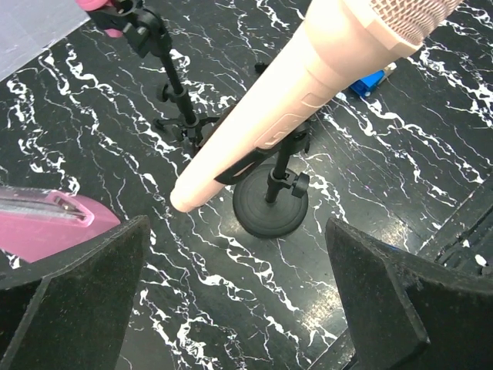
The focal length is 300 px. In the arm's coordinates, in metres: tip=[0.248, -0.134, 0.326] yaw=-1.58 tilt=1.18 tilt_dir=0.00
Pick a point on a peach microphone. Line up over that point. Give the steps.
Peach microphone: pixel (347, 40)
Going straight down, the gripper lands at: (244, 263)
Offset right in the image ≈ 0.043 m
Offset up in the image ≈ 0.062 m
Image right, in the arm's axes = (cos(yaw), sin(yaw)) = (cos(-1.58), sin(-1.58)) = (-0.009, -1.000)
Image up, in the arm's axes = (-sin(yaw), cos(yaw)) = (1.000, -0.009)
Move = offset right × image right + offset up × image up = 0.043 × (-0.009, -1.000) + 0.062 × (1.000, -0.009) = (0.062, -0.044) m
Target = tip + move = (0.248, -0.134) + (0.062, -0.044) = (0.310, -0.178) m
Distance to move = √(0.062² + (-0.044)²) = 0.076 m
Lined up before moving (within 0.02 m)? 0.076 ≥ 0.02, so no
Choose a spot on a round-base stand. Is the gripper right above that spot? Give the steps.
Round-base stand: pixel (266, 220)
Going straight down, the gripper lands at: (244, 263)
Offset right in the image ≈ 0.031 m
Offset up in the image ≈ 0.061 m
Image right, in the arm's axes = (cos(yaw), sin(yaw)) = (cos(-1.58), sin(-1.58)) = (-0.009, -1.000)
Image up, in the arm's axes = (-sin(yaw), cos(yaw)) = (1.000, -0.009)
Move = offset right × image right + offset up × image up = 0.031 × (-0.009, -1.000) + 0.061 × (1.000, -0.009) = (0.061, -0.032) m
Target = tip + move = (0.248, -0.134) + (0.061, -0.032) = (0.309, -0.166) m
Distance to move = √(0.061² + (-0.032)²) = 0.069 m
Lined up (within 0.02 m)? 0.069 ≥ 0.02, so no
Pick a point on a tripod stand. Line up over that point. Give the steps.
Tripod stand: pixel (141, 23)
Going straight down, the gripper lands at: (244, 263)
Offset right in the image ≈ -0.080 m
Offset up in the image ≈ 0.168 m
Image right, in the arm's axes = (cos(yaw), sin(yaw)) = (cos(-1.58), sin(-1.58)) = (-0.009, -1.000)
Image up, in the arm's axes = (-sin(yaw), cos(yaw)) = (1.000, -0.009)
Move = offset right × image right + offset up × image up = -0.080 × (-0.009, -1.000) + 0.168 × (1.000, -0.009) = (0.169, 0.078) m
Target = tip + move = (0.248, -0.134) + (0.169, 0.078) = (0.417, -0.056) m
Distance to move = √(0.169² + 0.078²) = 0.186 m
Lined up before moving (within 0.02 m)? 0.186 ≥ 0.02, so no
